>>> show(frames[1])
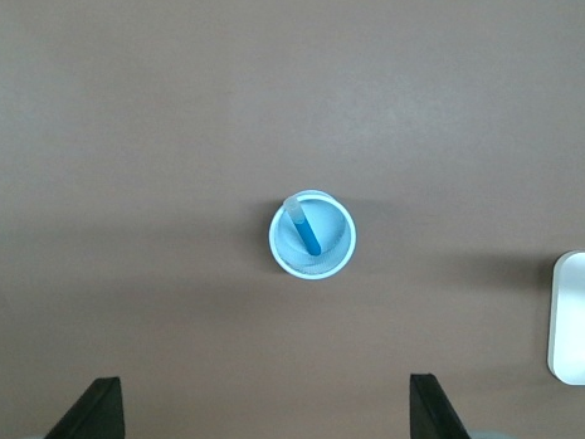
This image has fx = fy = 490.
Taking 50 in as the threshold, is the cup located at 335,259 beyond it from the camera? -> nope
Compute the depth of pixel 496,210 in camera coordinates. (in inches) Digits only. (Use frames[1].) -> 23.3
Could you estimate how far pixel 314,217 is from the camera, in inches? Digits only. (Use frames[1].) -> 23.1
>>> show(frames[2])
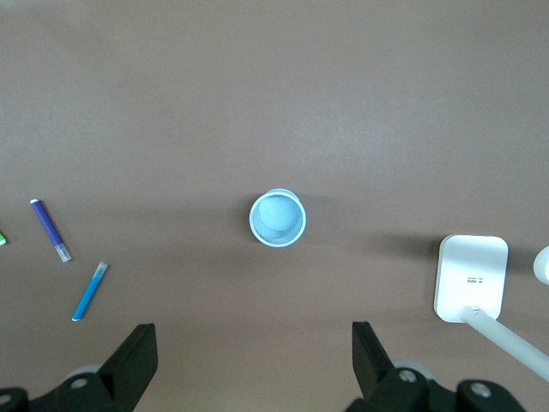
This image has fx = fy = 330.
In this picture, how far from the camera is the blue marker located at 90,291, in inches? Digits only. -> 25.3
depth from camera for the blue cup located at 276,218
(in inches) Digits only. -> 24.1
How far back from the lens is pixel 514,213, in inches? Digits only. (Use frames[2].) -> 23.8
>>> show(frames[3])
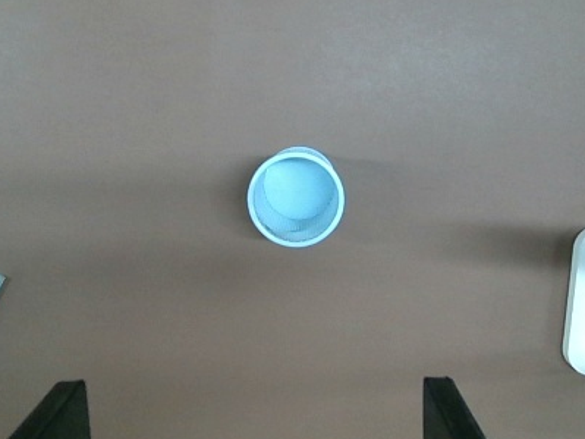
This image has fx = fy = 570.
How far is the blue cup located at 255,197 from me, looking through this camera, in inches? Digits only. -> 22.0
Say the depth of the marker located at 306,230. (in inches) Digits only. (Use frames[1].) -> 22.5
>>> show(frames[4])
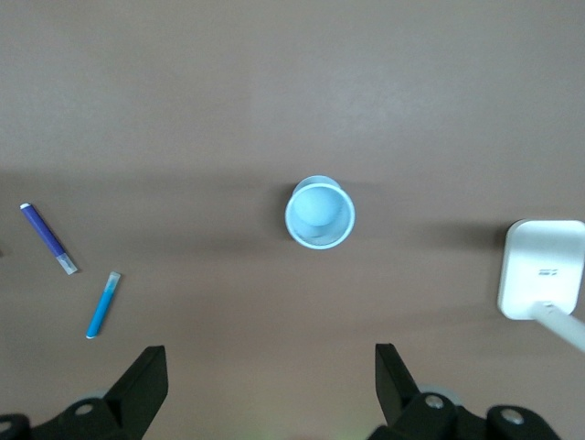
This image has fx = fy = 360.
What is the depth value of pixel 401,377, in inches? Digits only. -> 4.7
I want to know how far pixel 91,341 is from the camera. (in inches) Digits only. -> 24.7
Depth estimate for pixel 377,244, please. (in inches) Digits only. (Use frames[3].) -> 24.7
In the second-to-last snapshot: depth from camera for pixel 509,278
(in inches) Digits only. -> 24.8
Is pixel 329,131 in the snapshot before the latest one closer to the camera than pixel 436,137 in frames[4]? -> nope
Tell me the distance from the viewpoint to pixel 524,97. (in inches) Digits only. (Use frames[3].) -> 23.3
